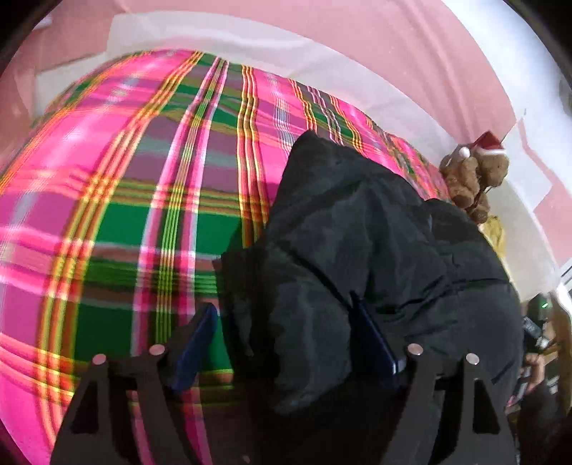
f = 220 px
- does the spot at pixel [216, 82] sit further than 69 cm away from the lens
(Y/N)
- N
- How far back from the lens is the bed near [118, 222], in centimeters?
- About 12.0 cm
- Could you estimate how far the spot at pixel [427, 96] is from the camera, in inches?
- About 20.9 in
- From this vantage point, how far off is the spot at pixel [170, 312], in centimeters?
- About 11.0 cm
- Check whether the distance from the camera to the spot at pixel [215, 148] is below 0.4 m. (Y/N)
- Y
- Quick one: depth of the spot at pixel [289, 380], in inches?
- About 2.9 in
